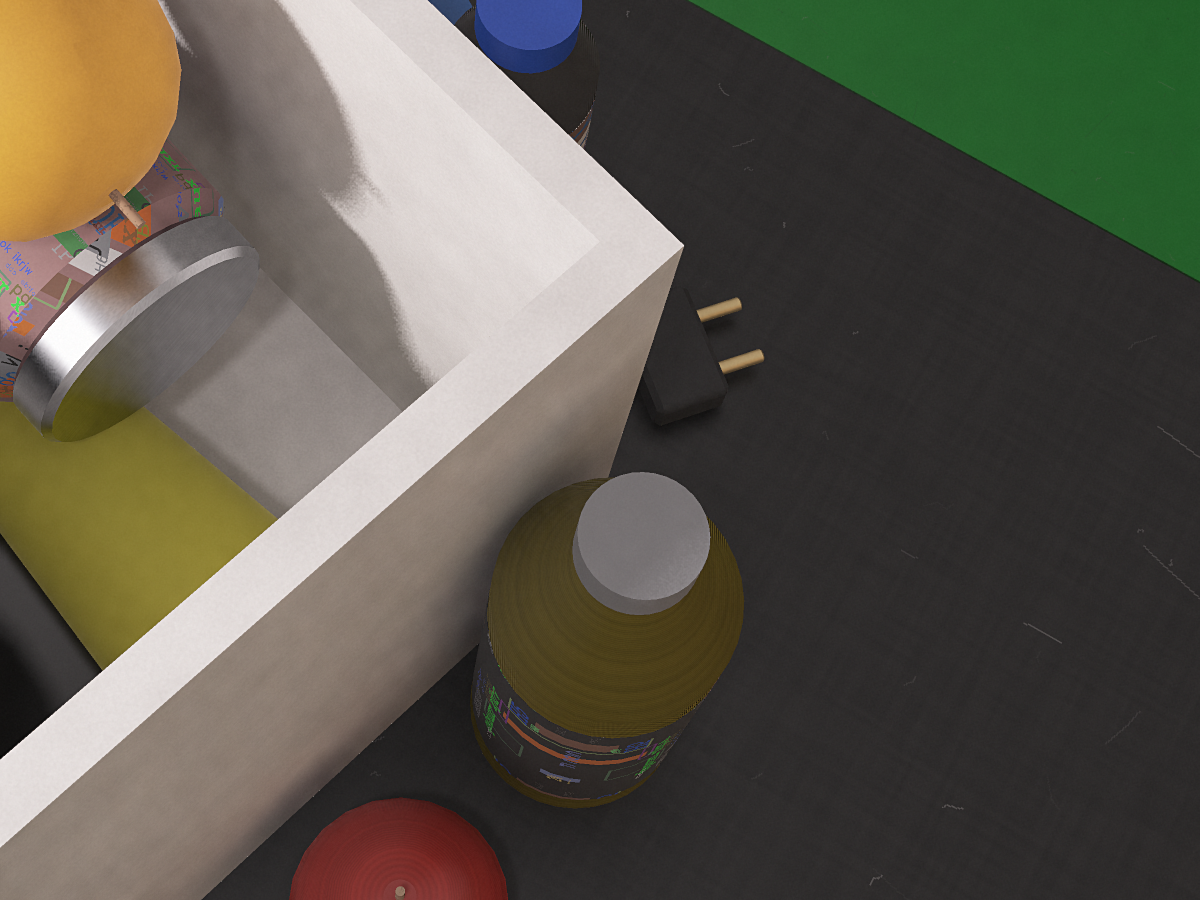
1. the bottle located at (602,637) further than 120 centimetres from cam
True or false?
false
2. How far apart, point to point, are the bottle located at (602,637) and the plug located at (687,361)? No need to be exact.
I get 19 centimetres.
3. Is pixel (793,342) more than 200 centimetres from where the picture was taken? True or false?
false
4. From the camera's point of view, is pixel (65,296) or the plug located at (687,361) farther away?
I think the plug located at (687,361).
5. How far are pixel (226,715) and pixel (793,342) from each other? No need to be exact.
About 29 centimetres, straight-line.
